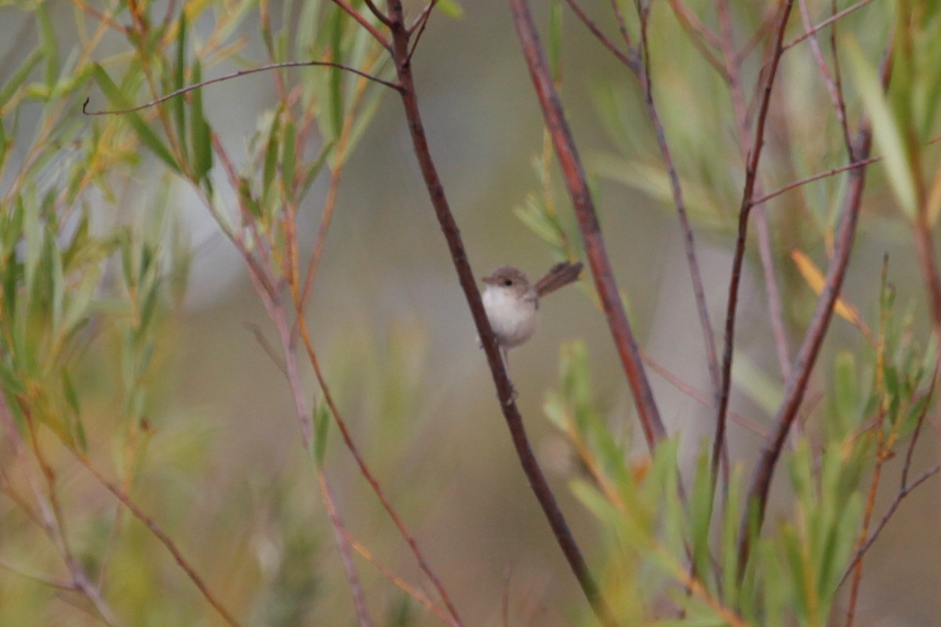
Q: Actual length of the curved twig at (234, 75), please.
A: 208mm
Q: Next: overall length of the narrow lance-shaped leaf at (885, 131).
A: 90mm
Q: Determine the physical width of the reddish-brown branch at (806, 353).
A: 11mm
